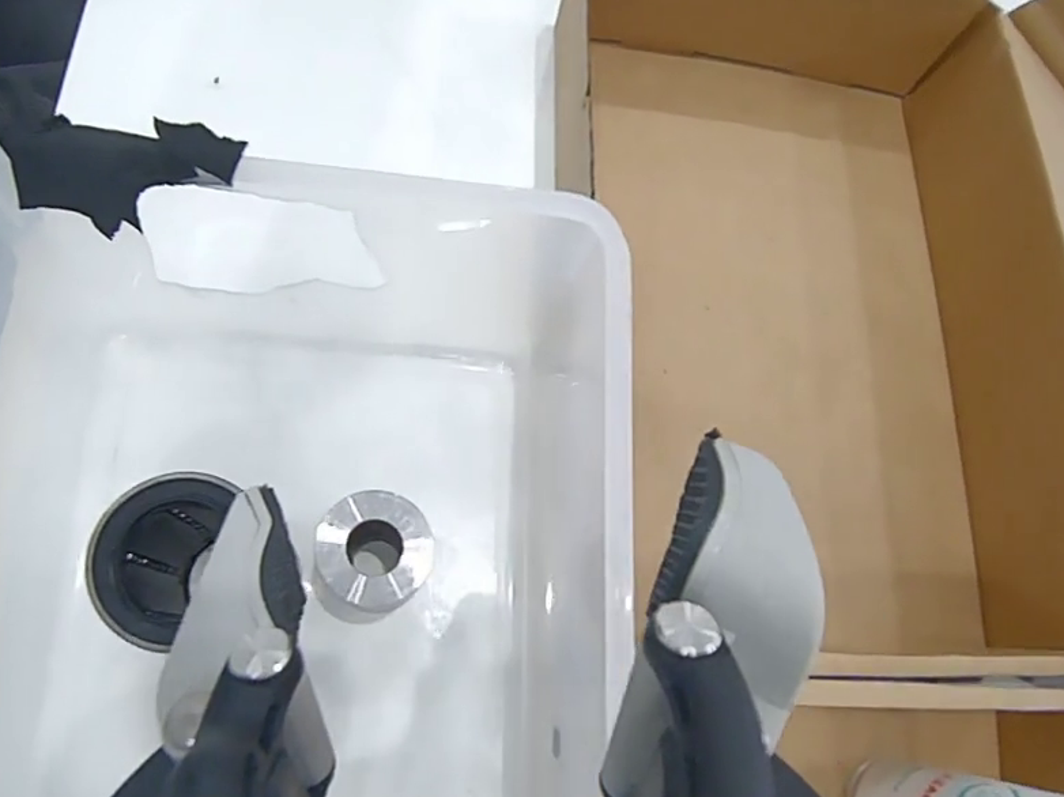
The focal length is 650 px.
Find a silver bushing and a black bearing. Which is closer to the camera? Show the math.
Silver bushing: pixel (372, 554), depth ≈ 22.3 cm
Black bearing: pixel (153, 577), depth ≈ 20.1 cm
Depths: 20.1 < 22.3
Answer: black bearing
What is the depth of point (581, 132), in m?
0.252
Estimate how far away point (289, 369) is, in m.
0.269
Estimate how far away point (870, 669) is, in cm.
20.8
